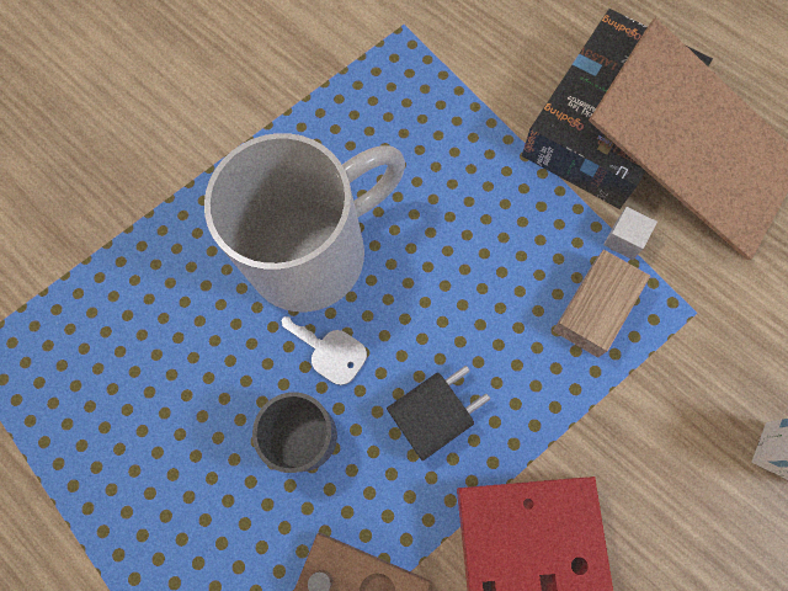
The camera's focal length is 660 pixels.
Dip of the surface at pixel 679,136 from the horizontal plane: 23°
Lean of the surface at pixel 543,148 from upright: 0°
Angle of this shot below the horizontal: 74°
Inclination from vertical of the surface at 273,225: 90°
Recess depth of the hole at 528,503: 0.4 centimeters
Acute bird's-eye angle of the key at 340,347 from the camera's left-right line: 34°
